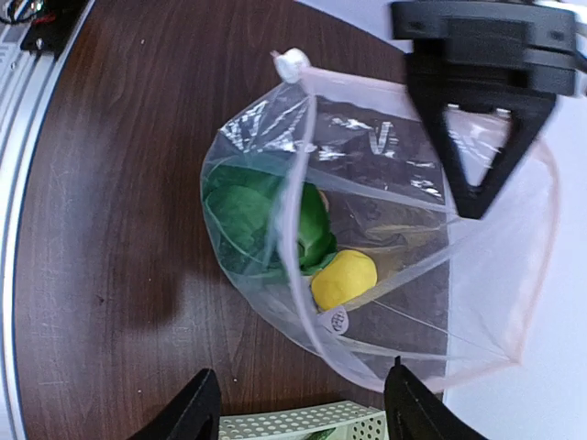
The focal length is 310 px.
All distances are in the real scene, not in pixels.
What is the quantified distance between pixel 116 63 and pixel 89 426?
0.460 meters

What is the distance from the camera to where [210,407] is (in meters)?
0.080

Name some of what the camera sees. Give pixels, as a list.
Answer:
- yellow lemon [344, 280]
- green bok choy [252, 215]

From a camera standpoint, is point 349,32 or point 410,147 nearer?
point 410,147

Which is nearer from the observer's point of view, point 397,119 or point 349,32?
point 397,119

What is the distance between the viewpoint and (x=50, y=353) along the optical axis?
24.8cm

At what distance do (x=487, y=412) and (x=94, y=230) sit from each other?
719 millimetres

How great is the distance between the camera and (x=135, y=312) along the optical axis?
0.307 meters

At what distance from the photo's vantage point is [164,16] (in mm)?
376

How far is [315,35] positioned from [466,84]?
501 mm

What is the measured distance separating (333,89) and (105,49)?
380 mm

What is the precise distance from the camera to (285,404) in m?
0.370

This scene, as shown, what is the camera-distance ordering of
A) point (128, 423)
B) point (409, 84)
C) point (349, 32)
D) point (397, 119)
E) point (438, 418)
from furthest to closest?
point (349, 32) > point (128, 423) > point (397, 119) > point (409, 84) > point (438, 418)

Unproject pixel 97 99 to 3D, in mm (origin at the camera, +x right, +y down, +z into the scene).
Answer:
(-254, -150, 318)

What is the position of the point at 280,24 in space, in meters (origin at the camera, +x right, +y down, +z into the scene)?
(-0.032, -0.341, 0.475)

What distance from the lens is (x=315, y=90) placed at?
0.462ft

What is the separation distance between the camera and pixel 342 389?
415 millimetres

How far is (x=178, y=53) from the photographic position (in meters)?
0.380
